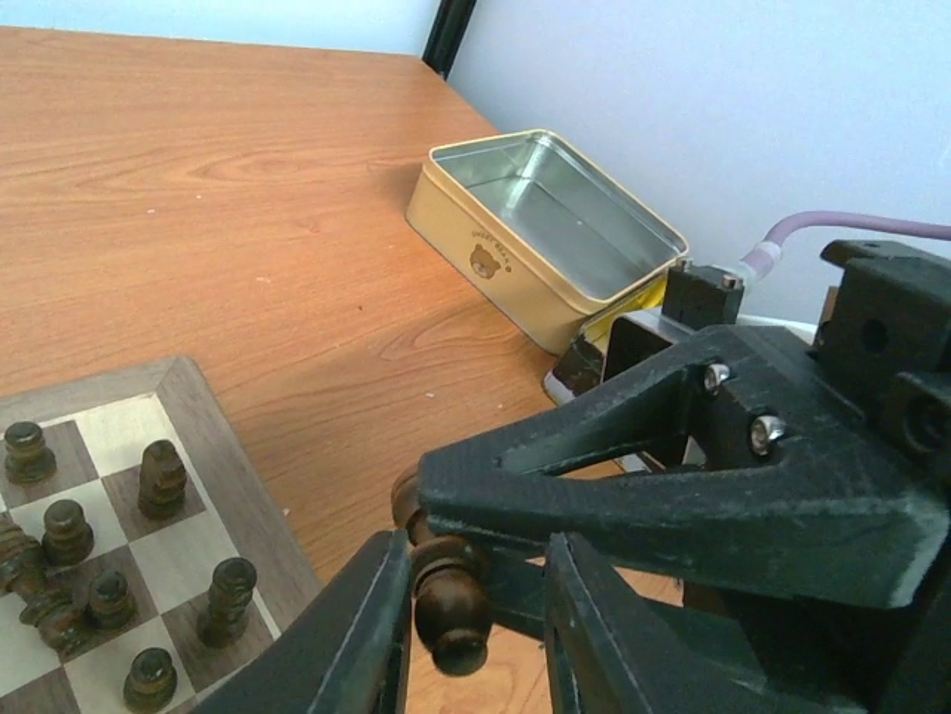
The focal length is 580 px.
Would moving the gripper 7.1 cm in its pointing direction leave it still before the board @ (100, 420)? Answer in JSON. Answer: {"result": true}
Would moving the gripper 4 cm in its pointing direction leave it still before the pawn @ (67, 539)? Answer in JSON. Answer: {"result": true}
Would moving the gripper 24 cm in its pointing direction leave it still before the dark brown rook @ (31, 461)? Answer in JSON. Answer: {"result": false}
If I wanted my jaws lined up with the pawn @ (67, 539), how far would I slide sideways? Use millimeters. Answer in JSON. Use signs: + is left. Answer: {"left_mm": 141}
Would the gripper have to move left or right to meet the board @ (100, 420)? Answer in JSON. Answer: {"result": "left"}
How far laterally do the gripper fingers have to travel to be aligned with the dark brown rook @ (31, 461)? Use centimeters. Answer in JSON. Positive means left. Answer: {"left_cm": 16.3}
